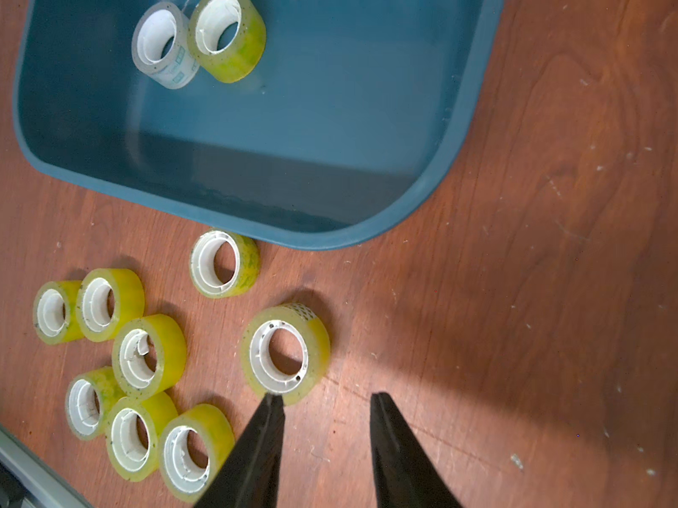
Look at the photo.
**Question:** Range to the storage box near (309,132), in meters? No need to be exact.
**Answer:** Around 0.17 meters.

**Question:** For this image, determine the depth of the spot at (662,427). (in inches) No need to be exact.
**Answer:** Around 5 inches.

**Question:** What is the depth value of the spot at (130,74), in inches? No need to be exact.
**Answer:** Around 8 inches.

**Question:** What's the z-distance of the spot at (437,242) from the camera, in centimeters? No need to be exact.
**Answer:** Around 14 centimeters.

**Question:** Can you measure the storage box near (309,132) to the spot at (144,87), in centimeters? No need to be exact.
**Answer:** Around 14 centimeters.

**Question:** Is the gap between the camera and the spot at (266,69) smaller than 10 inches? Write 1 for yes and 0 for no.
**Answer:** 1

